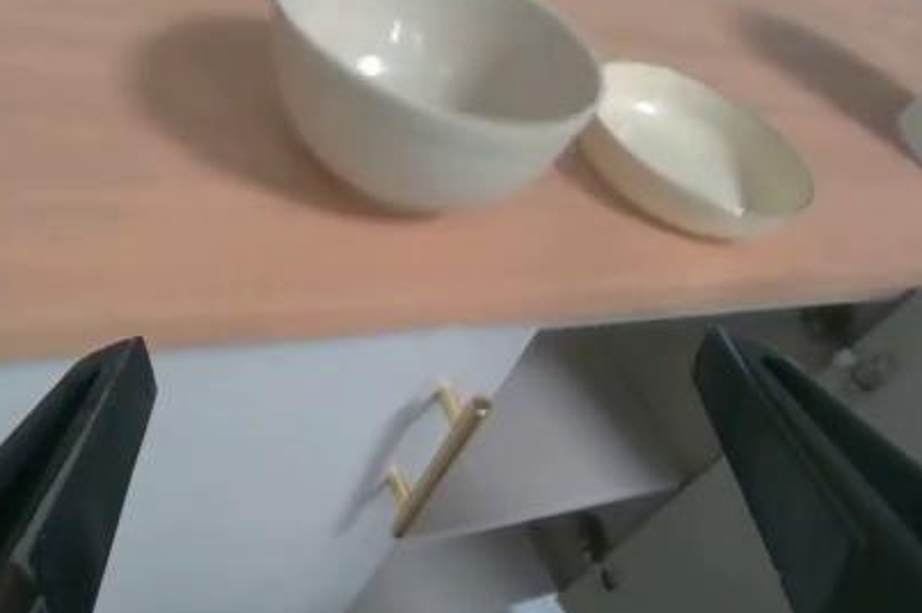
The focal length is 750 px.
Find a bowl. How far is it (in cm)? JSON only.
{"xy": [438, 74], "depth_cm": 35.0}
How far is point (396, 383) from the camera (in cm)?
36.1
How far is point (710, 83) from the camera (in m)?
0.550
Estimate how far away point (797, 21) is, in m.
0.748
